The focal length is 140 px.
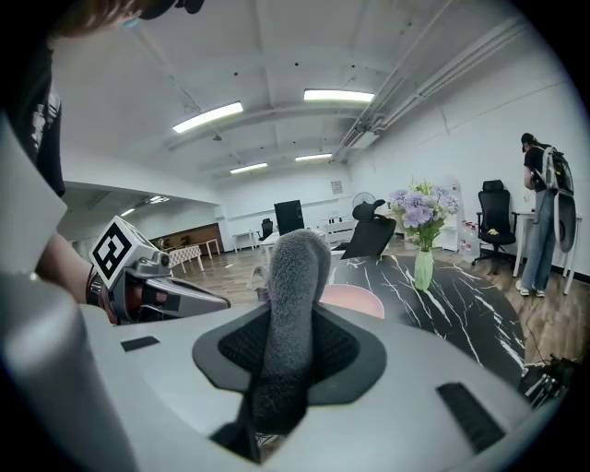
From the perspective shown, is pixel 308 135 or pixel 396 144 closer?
pixel 396 144

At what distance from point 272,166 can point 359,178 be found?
11.362 feet

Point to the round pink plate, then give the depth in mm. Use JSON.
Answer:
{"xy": [358, 300], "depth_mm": 364}

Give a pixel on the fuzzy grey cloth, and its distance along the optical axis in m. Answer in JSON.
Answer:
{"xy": [295, 268], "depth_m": 0.095}

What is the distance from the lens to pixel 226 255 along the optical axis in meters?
5.090

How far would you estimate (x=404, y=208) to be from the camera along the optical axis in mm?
297

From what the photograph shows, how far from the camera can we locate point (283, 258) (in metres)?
0.098

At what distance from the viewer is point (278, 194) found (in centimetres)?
545.9

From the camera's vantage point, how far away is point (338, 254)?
1.816m

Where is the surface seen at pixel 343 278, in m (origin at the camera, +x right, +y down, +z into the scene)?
(0.193, 0.184, 0.532)

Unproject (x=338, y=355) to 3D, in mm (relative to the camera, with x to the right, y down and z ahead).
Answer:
(24, 68, 60)

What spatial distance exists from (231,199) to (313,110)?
444.5cm

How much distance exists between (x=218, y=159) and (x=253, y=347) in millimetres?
5401

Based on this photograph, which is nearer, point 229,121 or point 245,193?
point 229,121

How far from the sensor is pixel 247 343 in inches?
2.52

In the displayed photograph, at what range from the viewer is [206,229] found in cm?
528.3

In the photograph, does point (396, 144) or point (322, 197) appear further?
point (322, 197)

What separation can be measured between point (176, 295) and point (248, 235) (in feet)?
19.041

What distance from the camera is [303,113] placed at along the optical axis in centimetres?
269.3
